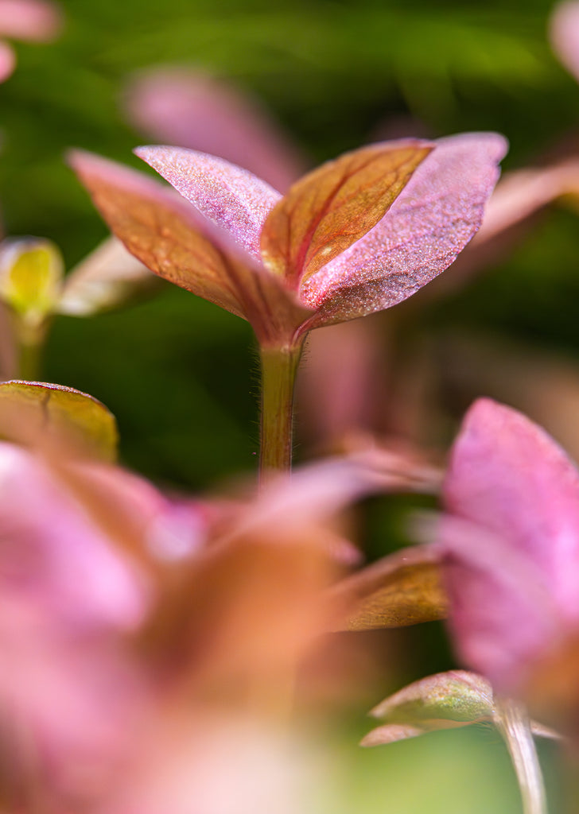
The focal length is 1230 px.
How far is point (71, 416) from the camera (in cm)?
7.4
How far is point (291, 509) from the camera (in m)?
0.053
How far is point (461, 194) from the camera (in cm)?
7.2
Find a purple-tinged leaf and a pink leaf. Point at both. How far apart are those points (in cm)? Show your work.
Purple-tinged leaf: at (189, 247), depth ≈ 6.7 cm
Pink leaf: at (411, 233), depth ≈ 7.3 cm
Offset across the image ≈ 1.3 cm
Depth offset = 7.3 - 6.7 = 0.6 cm
Distance = √(offset across the image² + depth offset²) = √(1.3² + 0.6²) = 1.4 cm
